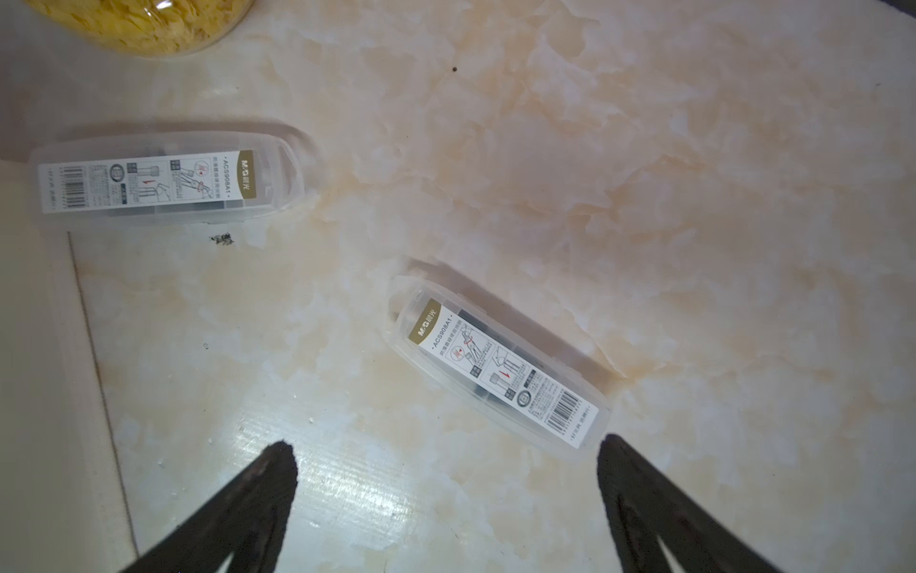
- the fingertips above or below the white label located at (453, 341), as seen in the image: below
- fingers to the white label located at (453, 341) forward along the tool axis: 0.08 meters
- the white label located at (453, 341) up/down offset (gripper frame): down: 0.02 meters
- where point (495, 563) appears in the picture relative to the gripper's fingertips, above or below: below
